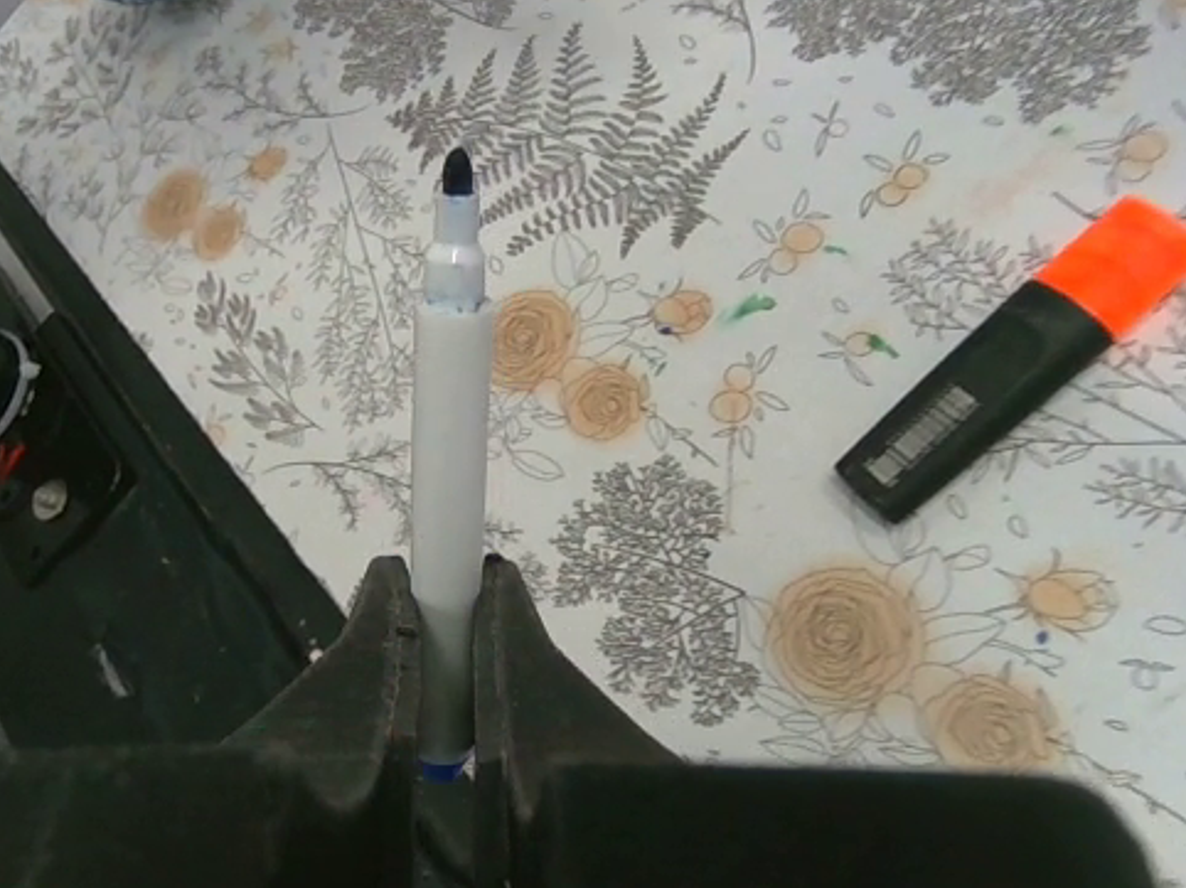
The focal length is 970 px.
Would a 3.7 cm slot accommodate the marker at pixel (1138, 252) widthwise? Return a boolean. True
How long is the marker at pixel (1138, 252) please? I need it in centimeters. The longest visible dimension of the marker at pixel (1138, 252) is 10.7 cm.
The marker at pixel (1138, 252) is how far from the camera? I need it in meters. The z-distance from the camera to the marker at pixel (1138, 252) is 0.250 m.
